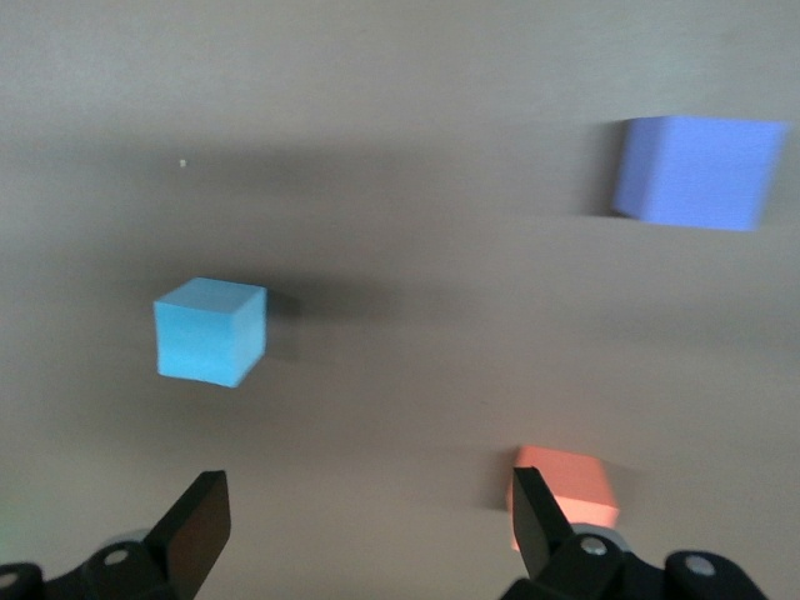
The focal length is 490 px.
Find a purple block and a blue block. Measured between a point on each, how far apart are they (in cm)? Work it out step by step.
Purple block: pixel (699, 170), depth ≈ 26.7 cm
Blue block: pixel (210, 330), depth ≈ 34.2 cm
Gap across the image ≈ 31.6 cm
Depth gap = 34.2 - 26.7 = 7.5 cm
Straight-line distance = √(gap across the image² + depth gap²) = √(31.6² + 7.5²) = 32.5 cm
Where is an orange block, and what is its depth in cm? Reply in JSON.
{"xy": [565, 491], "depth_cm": 36.8}
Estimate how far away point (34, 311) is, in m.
0.427
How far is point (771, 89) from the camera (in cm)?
30.1
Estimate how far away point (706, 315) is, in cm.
35.6
